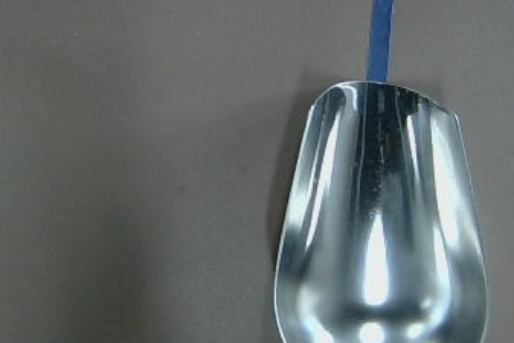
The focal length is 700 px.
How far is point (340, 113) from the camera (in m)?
0.34
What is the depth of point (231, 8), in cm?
35.3
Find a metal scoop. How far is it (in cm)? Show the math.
Position in the image: (380, 291)
Endpoints: (276, 272), (484, 272)
Apparent span = 484 − 276 = 208 px
Actual span ≈ 9.6 cm
Distance from the camera = focal length × actual span / apparent span = 700 × 9.6 / 208 = 32.3 cm
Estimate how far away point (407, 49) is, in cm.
34.9
